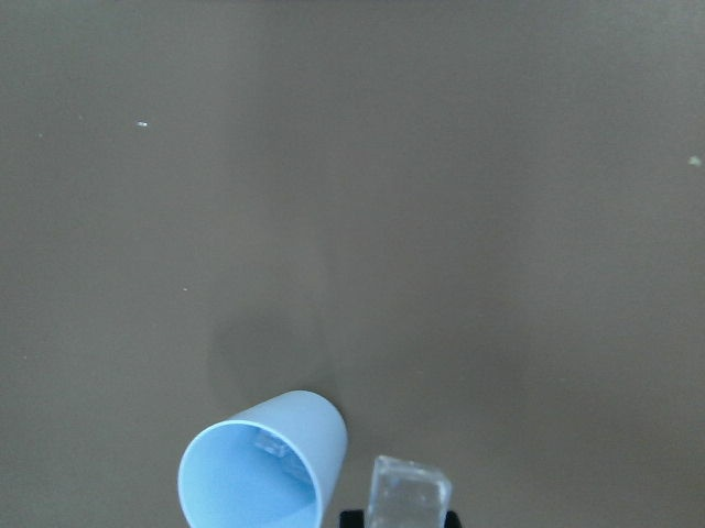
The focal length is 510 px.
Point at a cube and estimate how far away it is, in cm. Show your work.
Pixel: (408, 495)
Edge pixels: (370, 491), (449, 503)
Size in pixels = √((449 - 370)² + (503 - 491)²) = 80 px
Physical size ≈ 2.5 cm
Distance from the camera = focal length × physical size / size in pixels = 510 × 2.5 / 80 = 15.9 cm
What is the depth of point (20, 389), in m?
0.39
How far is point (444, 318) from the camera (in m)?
0.30
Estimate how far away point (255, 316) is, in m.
0.34
